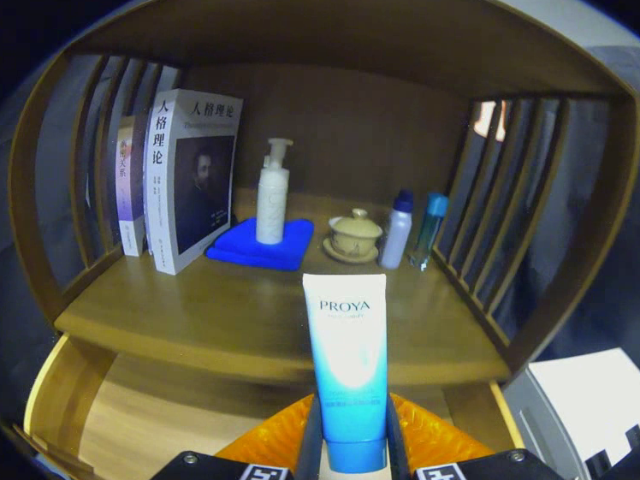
The depth at the open drawer at <140, 413> is 228 millimetres.
Between the tube at <346, 362> and the countertop at <208, 321>, the more distant from the lens is the countertop.
Measured across, the tube at <346, 362> comes to 35 millimetres.
